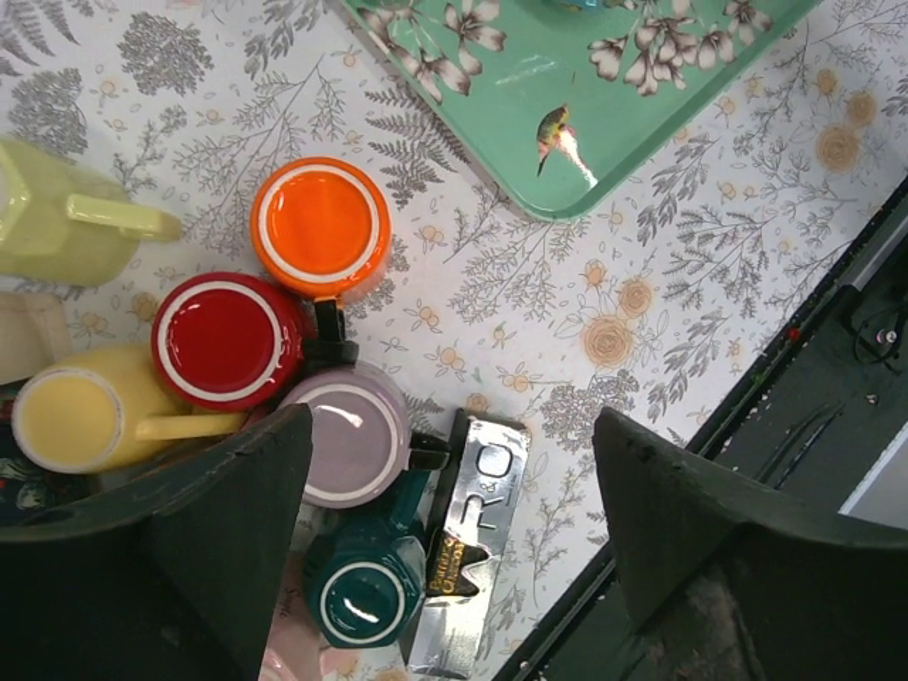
In the image, which direction should the pale yellow-green mug near column 71, row 226 be nudged to increase its distance from the orange mug near column 319, row 223, left or right?
left

Which side of the pale yellow-green mug near column 71, row 226 do I put my fingers on to slide it closer to the gripper, right or left, in the camera view?
left

To keep a tool well away from the yellow mug near column 95, row 412, on which side of the orange mug near column 319, row 223 should it wait, right or left in the image?
right

If the yellow mug near column 95, row 412 were knocked straight sideways toward the closer of the photo's left and right edges, which edge would it head for, left or right?
left

